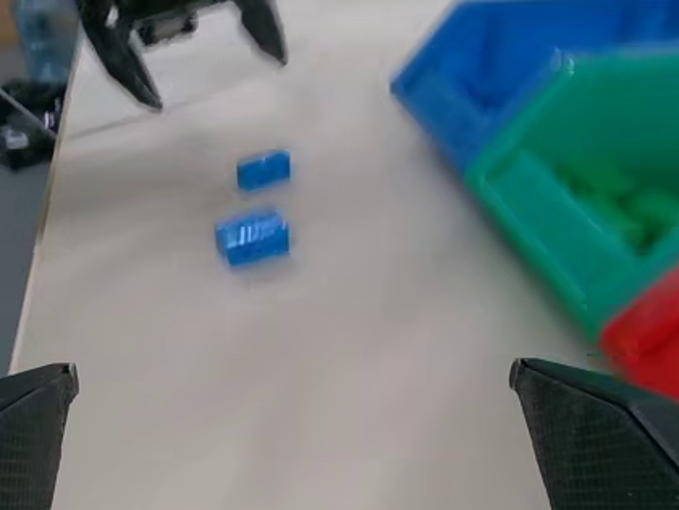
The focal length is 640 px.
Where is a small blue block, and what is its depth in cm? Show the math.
Location: (253, 237)
Edges: (217, 246), (287, 228)
Size in pixels = √((287 − 217)² + (246 − 228)²) = 72 px
Physical size ≈ 3.4 cm
Depth = focal length × physical size ÷ size in pixels = 640 × 3.4 ÷ 72 = 30.2 cm
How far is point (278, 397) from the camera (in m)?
0.239
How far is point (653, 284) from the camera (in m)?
0.207
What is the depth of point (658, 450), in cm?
6.9
